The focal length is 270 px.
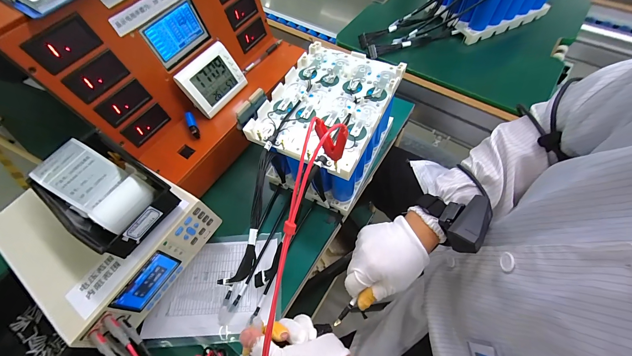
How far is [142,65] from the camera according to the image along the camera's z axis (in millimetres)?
430

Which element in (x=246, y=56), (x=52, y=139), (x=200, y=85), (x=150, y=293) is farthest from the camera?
(x=52, y=139)

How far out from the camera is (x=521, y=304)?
24.1 cm

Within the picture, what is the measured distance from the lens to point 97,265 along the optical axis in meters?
0.351

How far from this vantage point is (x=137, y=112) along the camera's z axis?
450 mm

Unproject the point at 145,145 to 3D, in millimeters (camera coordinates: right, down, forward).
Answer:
(-306, -58, 476)

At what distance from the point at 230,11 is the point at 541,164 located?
0.572 m

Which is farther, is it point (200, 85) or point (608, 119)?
point (200, 85)

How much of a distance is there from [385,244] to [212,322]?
11.89 inches

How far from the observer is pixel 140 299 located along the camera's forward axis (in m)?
0.366

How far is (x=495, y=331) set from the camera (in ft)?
0.907

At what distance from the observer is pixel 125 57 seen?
40.8cm

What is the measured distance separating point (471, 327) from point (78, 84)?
613 mm

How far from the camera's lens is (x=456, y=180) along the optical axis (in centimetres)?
35.7

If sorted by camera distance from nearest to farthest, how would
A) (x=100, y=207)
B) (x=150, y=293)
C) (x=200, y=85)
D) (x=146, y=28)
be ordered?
1. (x=100, y=207)
2. (x=150, y=293)
3. (x=146, y=28)
4. (x=200, y=85)

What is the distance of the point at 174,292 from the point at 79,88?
1.121 ft

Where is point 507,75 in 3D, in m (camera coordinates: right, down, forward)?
(0.451, -0.241, 0.626)

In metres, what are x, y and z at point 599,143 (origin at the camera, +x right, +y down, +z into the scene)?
(0.283, -0.034, 0.264)

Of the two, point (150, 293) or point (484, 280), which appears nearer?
point (484, 280)

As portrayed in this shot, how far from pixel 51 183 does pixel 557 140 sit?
626mm

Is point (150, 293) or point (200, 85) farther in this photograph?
point (200, 85)

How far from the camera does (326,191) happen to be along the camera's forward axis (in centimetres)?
48.5

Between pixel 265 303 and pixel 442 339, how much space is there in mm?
262
